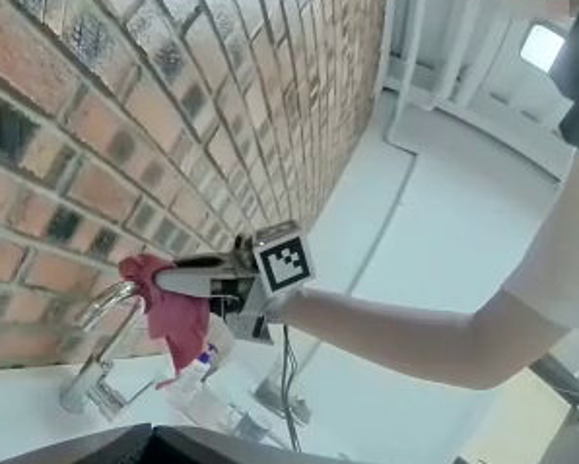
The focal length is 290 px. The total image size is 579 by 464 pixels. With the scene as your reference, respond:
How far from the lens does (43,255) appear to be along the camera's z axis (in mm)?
257

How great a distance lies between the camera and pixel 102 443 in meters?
0.064

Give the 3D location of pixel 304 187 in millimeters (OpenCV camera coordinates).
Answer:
(61, -177, 1235)

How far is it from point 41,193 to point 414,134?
2.202 meters

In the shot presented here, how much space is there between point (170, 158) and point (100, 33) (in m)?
0.206

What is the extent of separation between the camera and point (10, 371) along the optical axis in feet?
0.822

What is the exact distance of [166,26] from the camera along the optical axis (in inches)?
11.74

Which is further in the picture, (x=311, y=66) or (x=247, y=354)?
(x=247, y=354)

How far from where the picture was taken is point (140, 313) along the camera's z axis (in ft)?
1.249

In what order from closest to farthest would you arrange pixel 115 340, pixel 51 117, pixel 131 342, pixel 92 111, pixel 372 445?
pixel 51 117 < pixel 92 111 < pixel 115 340 < pixel 131 342 < pixel 372 445

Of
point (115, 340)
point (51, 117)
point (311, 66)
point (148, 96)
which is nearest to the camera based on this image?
point (51, 117)

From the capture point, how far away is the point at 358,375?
1.647 meters

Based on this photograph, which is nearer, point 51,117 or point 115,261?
point 51,117

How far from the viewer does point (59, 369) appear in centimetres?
34.5

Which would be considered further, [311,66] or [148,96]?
[311,66]

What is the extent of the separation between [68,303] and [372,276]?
1686mm

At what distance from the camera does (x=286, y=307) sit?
0.405 meters

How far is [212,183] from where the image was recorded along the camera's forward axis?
561mm

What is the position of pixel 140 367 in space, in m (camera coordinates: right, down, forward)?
(-0.344, 0.337, 0.601)

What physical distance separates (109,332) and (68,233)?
0.872 feet

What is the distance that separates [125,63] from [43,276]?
27.7cm

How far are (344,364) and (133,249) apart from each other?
1556 mm

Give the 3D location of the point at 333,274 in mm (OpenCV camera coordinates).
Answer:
(262, 246, 1815)
